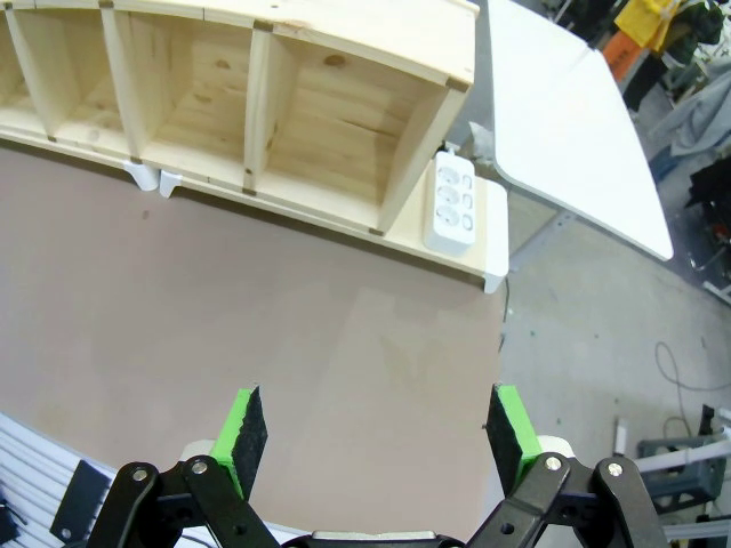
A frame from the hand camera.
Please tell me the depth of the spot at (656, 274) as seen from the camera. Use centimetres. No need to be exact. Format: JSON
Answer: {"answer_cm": 231}
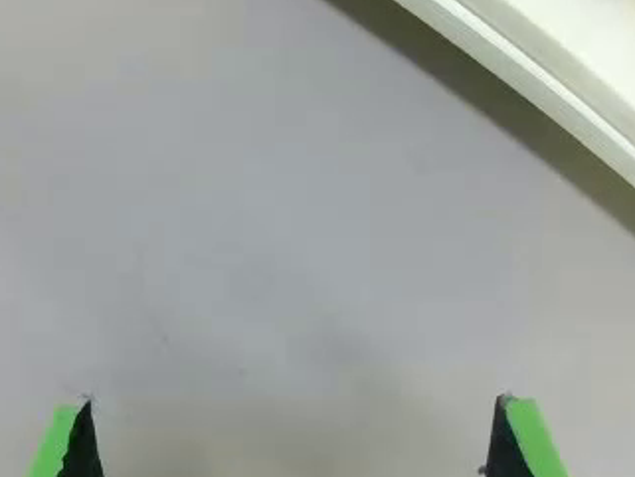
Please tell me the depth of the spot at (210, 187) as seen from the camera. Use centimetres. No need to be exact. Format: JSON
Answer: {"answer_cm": 25}
